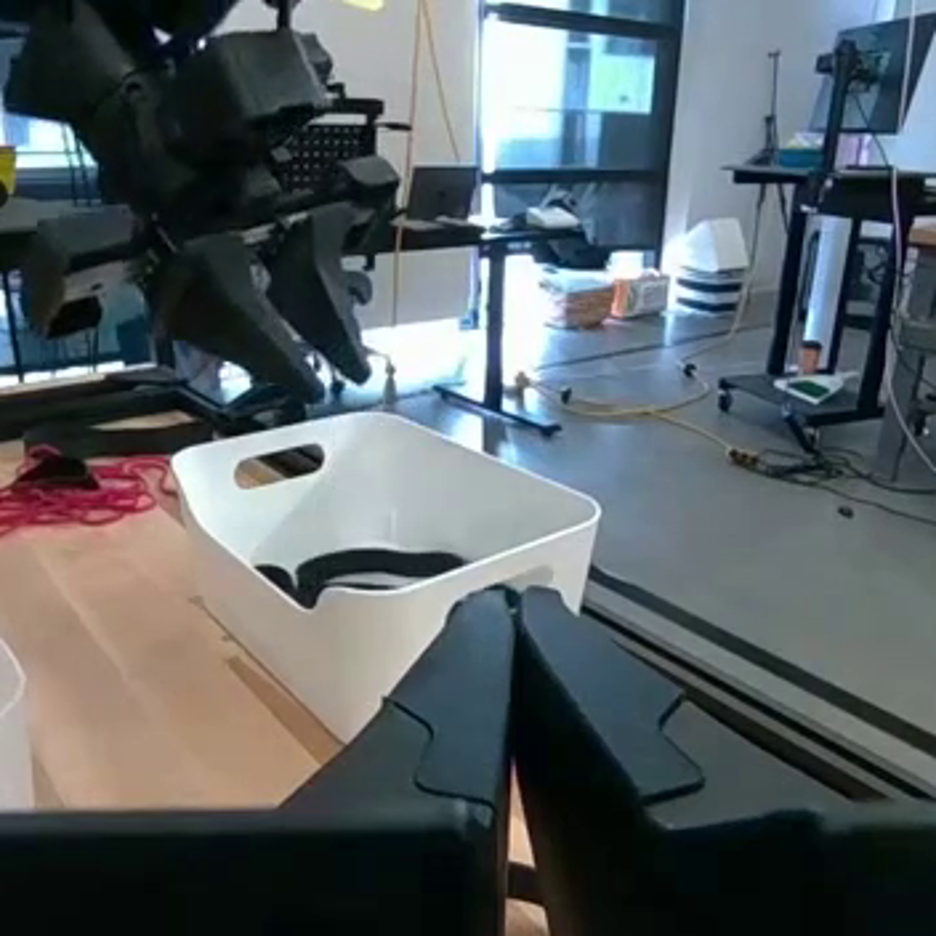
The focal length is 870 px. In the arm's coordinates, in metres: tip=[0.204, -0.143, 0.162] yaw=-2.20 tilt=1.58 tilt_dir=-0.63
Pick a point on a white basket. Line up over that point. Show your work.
White basket: pixel (405, 493)
Where the gripper would land: below the image
Gap right in the image ≈ -0.028 m
Gap up in the image ≈ 0.384 m
Image right, in the arm's axes = (cos(yaw), sin(yaw)) = (cos(-2.20), sin(-2.20)) = (-0.589, -0.808)
Image up, in the arm's axes = (-sin(yaw), cos(yaw)) = (0.808, -0.589)
Move = gap right × image right + gap up × image up = -0.028 × (-0.589, -0.808) + 0.384 × (0.808, -0.589) = (0.327, -0.204) m
Goal = tip + move = (0.204, -0.143) + (0.327, -0.204) = (0.531, -0.347) m
Distance to move = √(0.327² + (-0.204)²) = 0.385 m
Lined up already (within 0.02 m)? 0.385 ≥ 0.02, so no
